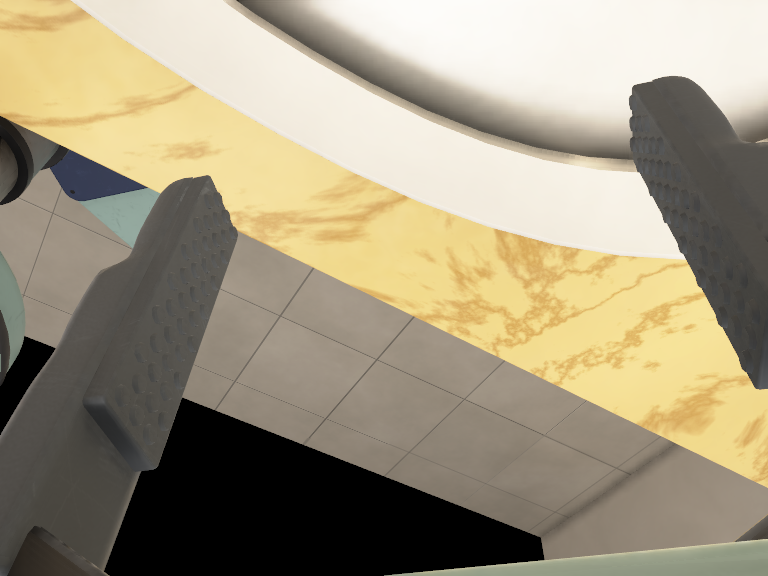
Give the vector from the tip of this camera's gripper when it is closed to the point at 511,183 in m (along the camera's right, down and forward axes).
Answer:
(0.078, -0.045, 0.313)

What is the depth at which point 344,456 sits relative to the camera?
2.16 meters

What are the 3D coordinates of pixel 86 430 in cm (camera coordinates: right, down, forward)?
(-3.9, 1.9, 8.9)

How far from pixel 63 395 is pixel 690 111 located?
102mm

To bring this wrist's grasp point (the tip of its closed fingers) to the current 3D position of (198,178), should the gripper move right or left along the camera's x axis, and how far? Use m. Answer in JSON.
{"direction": "left", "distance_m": 0.043}

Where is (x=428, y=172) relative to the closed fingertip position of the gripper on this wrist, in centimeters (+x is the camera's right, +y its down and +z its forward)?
(2.2, -5.1, 30.3)

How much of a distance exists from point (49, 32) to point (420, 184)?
275mm

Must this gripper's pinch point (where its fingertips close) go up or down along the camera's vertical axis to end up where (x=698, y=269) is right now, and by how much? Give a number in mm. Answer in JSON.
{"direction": "down", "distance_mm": 21}

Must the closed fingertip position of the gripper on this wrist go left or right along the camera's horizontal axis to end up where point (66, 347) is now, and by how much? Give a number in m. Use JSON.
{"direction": "left", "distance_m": 0.053}

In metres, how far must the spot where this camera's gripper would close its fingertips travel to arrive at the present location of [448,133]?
0.31

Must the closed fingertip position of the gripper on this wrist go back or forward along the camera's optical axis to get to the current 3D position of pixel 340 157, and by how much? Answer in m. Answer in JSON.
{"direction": "forward", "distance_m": 0.288}

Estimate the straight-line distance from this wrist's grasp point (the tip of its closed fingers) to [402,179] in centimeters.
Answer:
30.3

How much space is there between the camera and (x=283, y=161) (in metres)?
0.52

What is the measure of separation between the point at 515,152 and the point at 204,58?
20.3cm

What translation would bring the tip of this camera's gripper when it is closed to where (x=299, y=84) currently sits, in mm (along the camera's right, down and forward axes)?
(-58, -99, 276)

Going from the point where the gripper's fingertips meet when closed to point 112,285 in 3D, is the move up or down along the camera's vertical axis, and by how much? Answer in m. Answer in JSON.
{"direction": "down", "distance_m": 0.024}

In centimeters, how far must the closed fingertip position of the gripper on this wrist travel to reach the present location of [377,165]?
30.0

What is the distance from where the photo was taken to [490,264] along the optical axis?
57.4 cm

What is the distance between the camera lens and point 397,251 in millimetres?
568

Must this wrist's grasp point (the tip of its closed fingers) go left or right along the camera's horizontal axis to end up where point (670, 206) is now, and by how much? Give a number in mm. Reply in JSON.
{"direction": "right", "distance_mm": 39}
